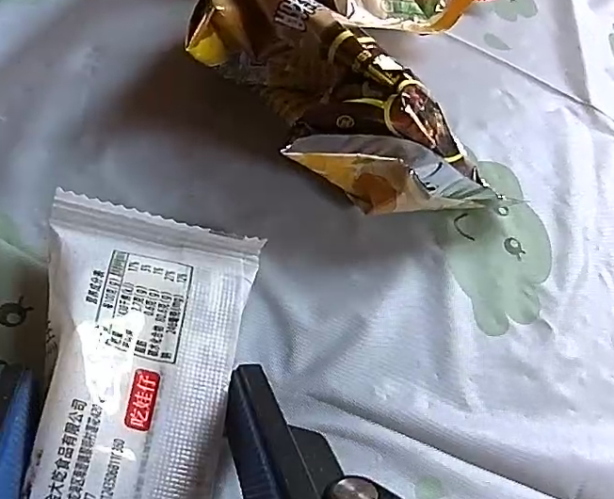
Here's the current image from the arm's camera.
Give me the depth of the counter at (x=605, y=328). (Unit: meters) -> 0.165 meters.
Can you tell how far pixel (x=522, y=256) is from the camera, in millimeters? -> 171 millimeters.
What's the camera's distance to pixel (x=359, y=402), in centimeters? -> 13.2 centimeters.
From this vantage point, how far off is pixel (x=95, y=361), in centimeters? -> 10.9 centimeters.
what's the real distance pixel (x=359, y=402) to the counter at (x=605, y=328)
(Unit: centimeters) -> 9.0 centimeters.
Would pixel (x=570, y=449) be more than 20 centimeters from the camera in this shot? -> No.
